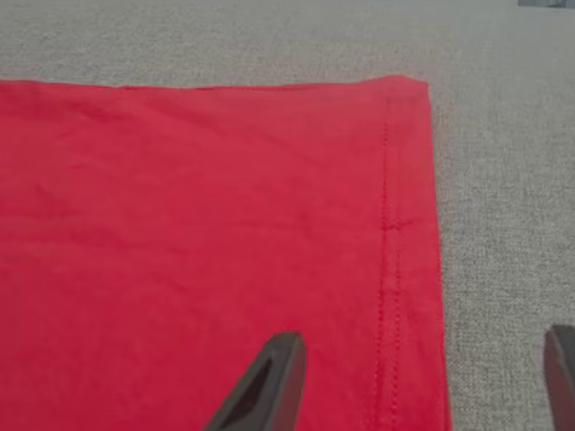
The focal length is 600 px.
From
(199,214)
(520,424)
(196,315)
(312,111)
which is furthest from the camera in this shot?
(312,111)

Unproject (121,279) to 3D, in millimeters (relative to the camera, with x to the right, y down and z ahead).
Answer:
(-48, 19, 191)

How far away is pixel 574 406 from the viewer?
0.082m

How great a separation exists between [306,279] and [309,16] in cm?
20.1

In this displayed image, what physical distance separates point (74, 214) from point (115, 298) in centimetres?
4.4

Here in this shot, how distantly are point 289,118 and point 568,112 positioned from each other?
116 mm

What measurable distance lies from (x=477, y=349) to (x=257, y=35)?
0.716ft

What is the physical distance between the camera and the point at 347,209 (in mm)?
201

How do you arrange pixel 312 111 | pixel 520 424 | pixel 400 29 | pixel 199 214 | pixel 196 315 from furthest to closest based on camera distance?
pixel 400 29 → pixel 312 111 → pixel 199 214 → pixel 196 315 → pixel 520 424

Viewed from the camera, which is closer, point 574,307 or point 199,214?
point 574,307

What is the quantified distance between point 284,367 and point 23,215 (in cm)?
15.2

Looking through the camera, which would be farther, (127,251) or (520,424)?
(127,251)

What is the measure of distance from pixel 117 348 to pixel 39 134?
12.1 centimetres

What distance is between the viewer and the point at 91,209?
217 millimetres

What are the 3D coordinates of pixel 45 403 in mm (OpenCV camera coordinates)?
(-59, 47, 162)

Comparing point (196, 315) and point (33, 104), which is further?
point (33, 104)

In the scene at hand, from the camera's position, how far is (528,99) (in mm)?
247

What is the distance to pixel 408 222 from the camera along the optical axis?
0.191 meters

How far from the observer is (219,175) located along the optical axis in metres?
0.223

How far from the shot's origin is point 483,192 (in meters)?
0.202

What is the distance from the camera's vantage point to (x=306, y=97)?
25.9cm

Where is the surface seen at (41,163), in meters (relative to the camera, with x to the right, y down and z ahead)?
(-0.088, -0.018, 0.242)

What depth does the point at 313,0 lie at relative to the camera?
351 millimetres
